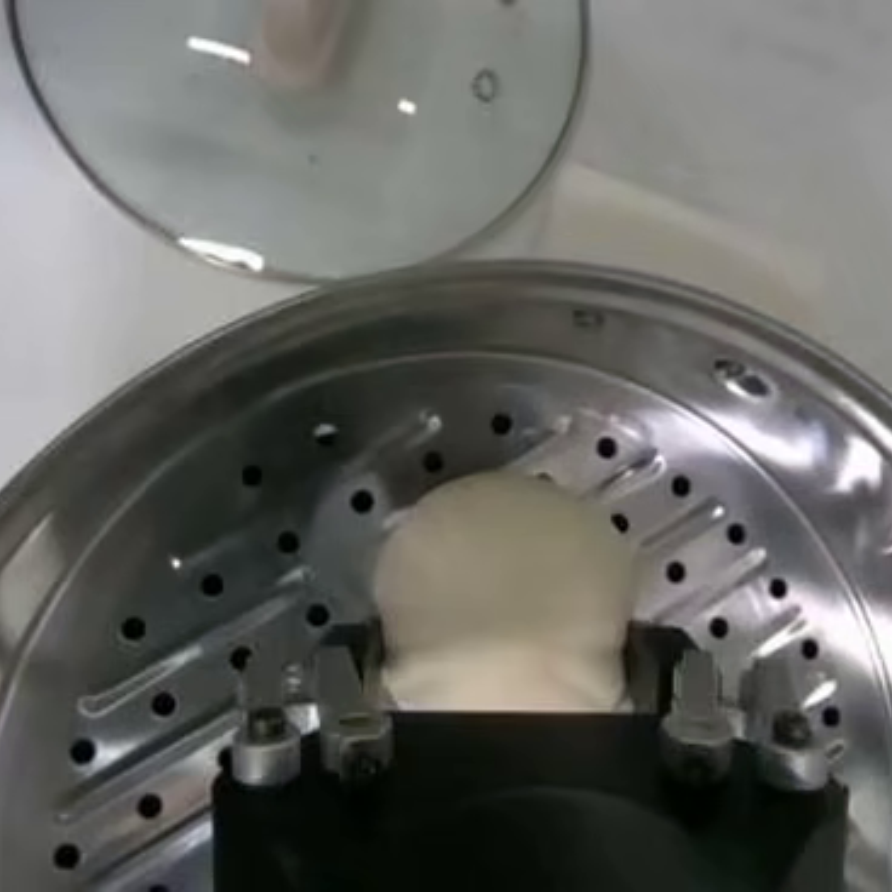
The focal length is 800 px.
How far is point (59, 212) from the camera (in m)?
0.375
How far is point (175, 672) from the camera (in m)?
0.228
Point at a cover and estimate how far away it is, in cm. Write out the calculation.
Position in the image: (299, 149)
Endpoints: (61, 141), (563, 141)
Span in the image = 563 - 61 = 502 px
Actual span: about 24.8 cm
Distance from the camera = focal length * actual span / span in the image = 800 * 24.8 / 502 = 39.5 cm
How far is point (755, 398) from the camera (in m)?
0.220
